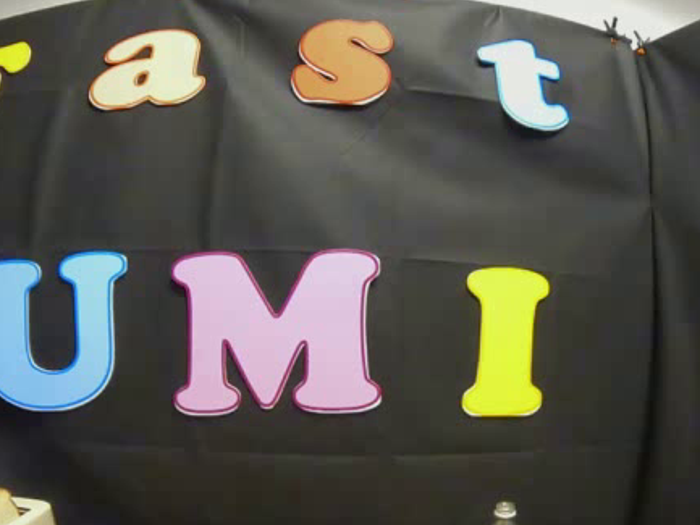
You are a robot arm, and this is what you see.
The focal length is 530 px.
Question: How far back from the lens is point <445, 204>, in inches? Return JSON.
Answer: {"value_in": 38.5}

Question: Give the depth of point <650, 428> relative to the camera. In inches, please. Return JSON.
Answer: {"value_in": 36.2}

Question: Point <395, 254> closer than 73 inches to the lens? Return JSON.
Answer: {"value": true}

